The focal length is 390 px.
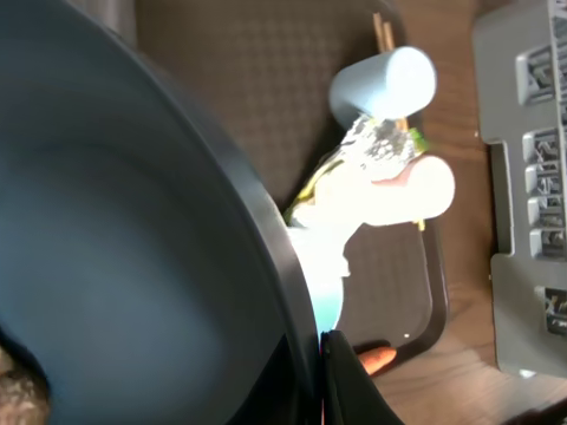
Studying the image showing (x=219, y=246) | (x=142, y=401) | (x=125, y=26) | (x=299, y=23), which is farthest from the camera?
(x=299, y=23)

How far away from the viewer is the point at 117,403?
0.477 feet

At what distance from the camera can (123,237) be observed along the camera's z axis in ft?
0.444

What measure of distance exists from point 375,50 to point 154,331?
1.278ft

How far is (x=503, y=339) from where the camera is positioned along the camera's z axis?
49.6 centimetres

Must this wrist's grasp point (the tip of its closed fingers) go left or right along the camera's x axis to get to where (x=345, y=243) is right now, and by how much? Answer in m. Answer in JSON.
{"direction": "right", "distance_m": 0.059}

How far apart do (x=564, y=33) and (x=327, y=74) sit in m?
0.341

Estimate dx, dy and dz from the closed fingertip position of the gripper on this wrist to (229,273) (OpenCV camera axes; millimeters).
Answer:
(-23, -15, 27)

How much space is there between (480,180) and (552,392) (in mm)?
364

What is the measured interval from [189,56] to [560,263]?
1.503ft

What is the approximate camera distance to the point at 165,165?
121mm

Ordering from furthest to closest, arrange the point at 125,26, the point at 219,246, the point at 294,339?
the point at 125,26 → the point at 219,246 → the point at 294,339

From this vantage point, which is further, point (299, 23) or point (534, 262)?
point (534, 262)

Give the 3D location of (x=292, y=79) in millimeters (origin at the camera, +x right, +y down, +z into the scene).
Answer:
(9, -131, 380)

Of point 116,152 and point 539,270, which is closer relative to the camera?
point 116,152

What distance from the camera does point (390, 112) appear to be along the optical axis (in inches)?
13.65

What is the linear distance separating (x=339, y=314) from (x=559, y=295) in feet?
0.892

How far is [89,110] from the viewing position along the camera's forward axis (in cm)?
12.2

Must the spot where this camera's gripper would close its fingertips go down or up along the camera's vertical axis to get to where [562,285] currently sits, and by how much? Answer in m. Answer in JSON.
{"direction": "down", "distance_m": 0.051}

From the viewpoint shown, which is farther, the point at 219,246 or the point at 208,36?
the point at 208,36

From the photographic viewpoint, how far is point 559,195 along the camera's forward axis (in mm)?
420

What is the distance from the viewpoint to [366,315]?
41.3 cm

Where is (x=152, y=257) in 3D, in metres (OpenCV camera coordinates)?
(-0.044, 0.015, 0.133)

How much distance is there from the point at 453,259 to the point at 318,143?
0.236 meters

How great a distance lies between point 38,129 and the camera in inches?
5.11

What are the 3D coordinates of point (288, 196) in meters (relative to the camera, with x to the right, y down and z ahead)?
(0.006, -0.016, 0.376)

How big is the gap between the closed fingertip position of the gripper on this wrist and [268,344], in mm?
23
